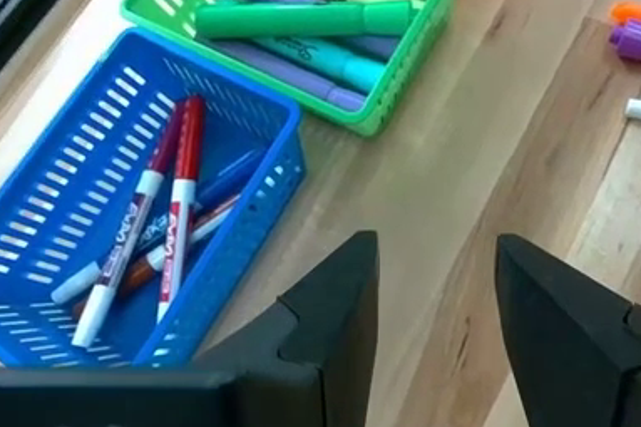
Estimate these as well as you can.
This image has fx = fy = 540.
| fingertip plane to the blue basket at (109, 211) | 167 mm. |
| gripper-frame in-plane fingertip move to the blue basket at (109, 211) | 165 mm to the left, then 66 mm down. |
